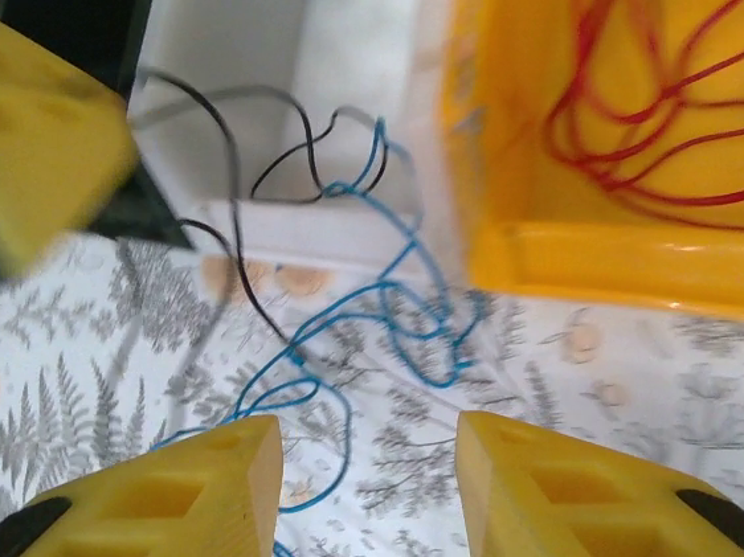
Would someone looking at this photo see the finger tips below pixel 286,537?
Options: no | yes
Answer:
no
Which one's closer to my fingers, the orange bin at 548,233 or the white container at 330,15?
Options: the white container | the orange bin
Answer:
the orange bin
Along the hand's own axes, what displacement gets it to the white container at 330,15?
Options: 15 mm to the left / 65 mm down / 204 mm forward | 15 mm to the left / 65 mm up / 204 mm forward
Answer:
15 mm to the left / 65 mm up / 204 mm forward
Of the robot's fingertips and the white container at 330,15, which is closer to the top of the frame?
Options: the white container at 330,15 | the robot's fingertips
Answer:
the white container at 330,15
